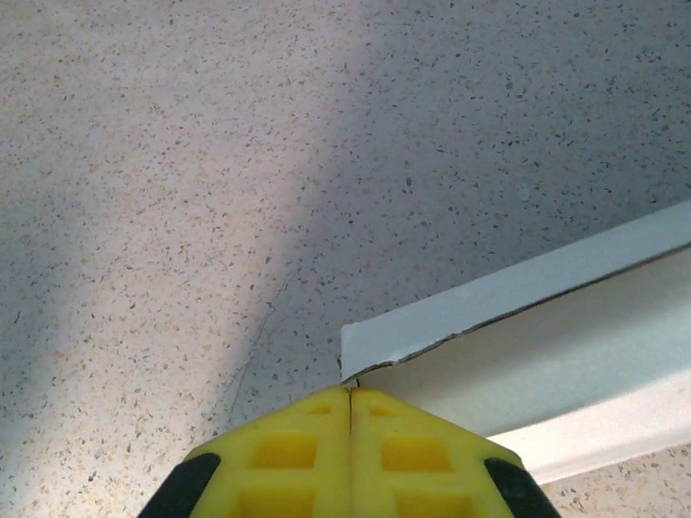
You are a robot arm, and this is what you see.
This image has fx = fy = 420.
Of the point at (118, 153) and the point at (432, 212), the one in front from the camera's view is the point at (432, 212).
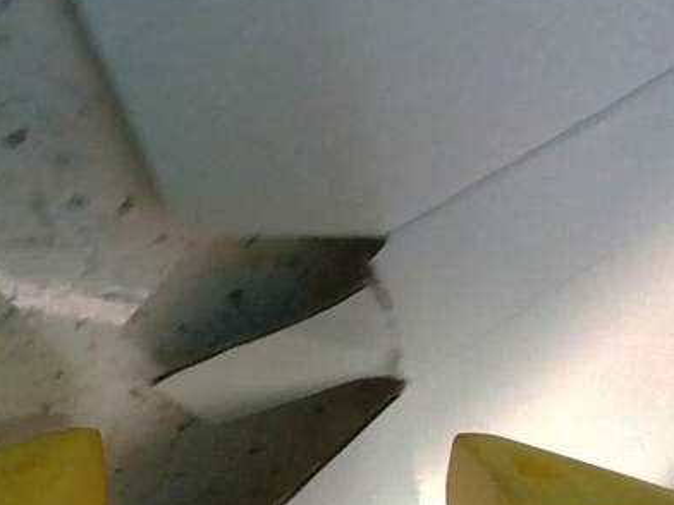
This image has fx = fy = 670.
Of the point at (403, 21) and the point at (607, 124), the one in front from the camera's view is the point at (403, 21).
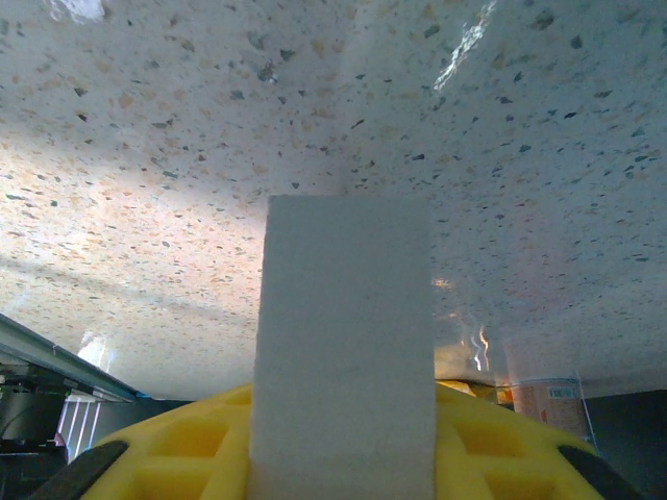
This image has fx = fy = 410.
Of the point at (631, 292) and the point at (643, 165), the one in front from the camera's view is the point at (643, 165).
